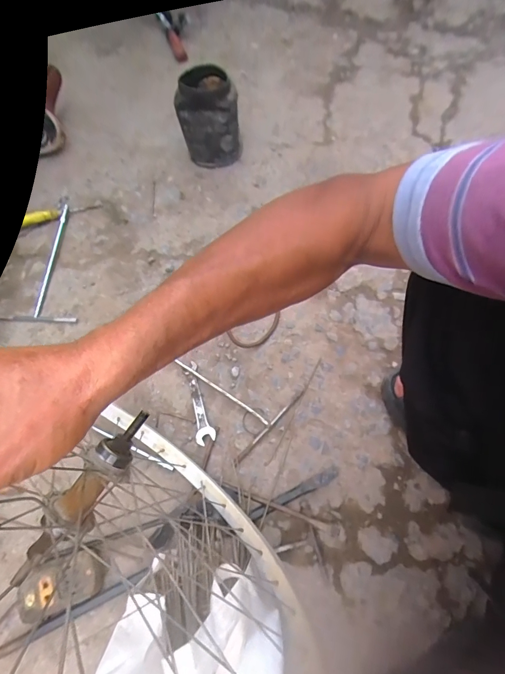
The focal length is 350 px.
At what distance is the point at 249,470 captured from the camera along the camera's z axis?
601 millimetres

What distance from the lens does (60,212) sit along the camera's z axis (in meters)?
0.828

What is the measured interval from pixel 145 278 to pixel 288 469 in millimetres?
489

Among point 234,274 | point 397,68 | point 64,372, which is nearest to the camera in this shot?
point 64,372

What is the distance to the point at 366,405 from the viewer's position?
63.5 centimetres

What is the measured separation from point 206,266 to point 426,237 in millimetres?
140

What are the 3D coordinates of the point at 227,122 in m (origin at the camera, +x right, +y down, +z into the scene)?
(-0.058, -0.496, 0.808)

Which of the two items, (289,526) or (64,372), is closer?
(64,372)

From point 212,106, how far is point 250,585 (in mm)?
889

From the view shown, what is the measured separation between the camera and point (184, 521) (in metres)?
0.531

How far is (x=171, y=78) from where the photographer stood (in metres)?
1.026

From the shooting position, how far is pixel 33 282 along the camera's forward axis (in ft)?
2.540

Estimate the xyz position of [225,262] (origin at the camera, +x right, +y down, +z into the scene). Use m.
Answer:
(-0.018, -0.050, 0.233)

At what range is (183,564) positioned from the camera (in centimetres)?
50.4

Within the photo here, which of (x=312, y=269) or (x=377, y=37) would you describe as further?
(x=377, y=37)

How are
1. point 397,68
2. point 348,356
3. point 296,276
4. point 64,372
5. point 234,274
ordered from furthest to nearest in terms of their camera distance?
point 397,68, point 348,356, point 296,276, point 234,274, point 64,372

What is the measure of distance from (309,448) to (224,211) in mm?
569

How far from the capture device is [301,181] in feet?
2.857

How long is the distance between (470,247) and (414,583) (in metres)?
0.544

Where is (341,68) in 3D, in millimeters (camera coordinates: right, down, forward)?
(258, -774, 1009)

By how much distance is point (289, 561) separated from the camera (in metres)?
0.542

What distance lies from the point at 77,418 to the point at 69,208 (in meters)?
0.817

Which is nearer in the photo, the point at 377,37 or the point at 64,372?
the point at 64,372
